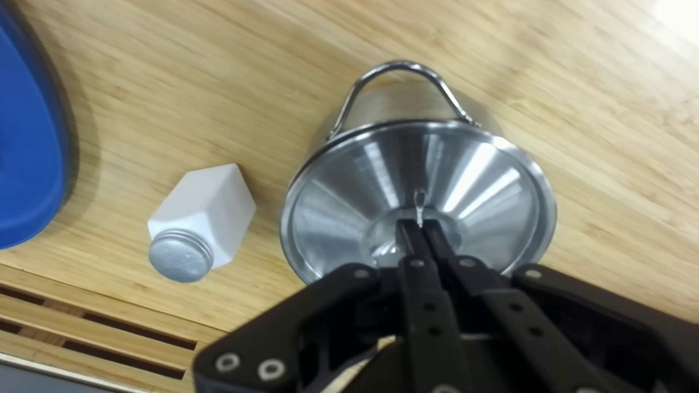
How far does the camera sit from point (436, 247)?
0.142m

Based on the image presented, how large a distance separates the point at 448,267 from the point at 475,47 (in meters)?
0.116

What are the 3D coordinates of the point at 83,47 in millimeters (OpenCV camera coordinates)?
(-140, -79, 210)

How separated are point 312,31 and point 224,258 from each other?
12.4 centimetres

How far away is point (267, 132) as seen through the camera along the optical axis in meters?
0.230

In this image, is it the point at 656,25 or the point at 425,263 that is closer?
the point at 425,263

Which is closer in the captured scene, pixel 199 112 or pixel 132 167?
pixel 199 112

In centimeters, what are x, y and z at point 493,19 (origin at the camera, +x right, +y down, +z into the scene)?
(6.5, -8.2, 18.2)

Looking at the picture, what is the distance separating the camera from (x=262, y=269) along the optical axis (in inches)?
11.89

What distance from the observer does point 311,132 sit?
0.743ft

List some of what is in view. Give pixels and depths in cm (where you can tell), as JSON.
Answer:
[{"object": "pot", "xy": [403, 104]}, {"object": "steel lid", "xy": [335, 215], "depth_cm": 17.6}]

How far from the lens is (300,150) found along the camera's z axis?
235 millimetres

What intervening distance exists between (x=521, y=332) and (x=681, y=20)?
0.575 ft

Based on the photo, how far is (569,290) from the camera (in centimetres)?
11.2

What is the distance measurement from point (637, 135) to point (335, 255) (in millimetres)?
169

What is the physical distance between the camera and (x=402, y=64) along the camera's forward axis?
0.627 ft

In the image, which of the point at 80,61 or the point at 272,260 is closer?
the point at 80,61

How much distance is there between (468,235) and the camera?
17.1 cm
